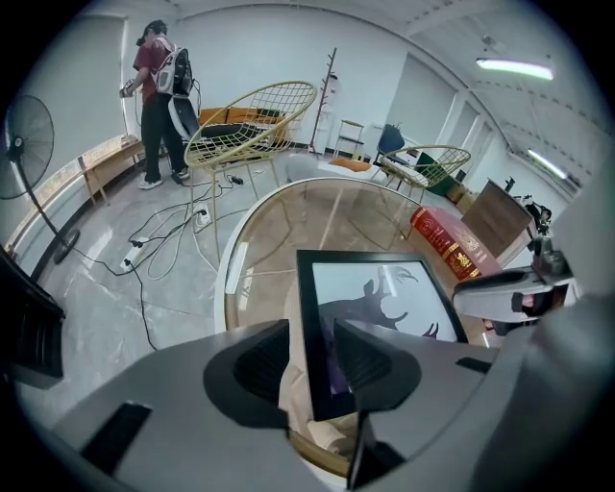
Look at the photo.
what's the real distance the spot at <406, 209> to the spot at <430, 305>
0.378 meters

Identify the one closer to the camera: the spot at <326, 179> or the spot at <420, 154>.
the spot at <326, 179>

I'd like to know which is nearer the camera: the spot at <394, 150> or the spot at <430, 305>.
the spot at <430, 305>

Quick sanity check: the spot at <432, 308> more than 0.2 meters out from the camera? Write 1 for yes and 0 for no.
0

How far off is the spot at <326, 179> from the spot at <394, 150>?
2.206 meters

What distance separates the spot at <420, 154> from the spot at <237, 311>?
3.565 meters

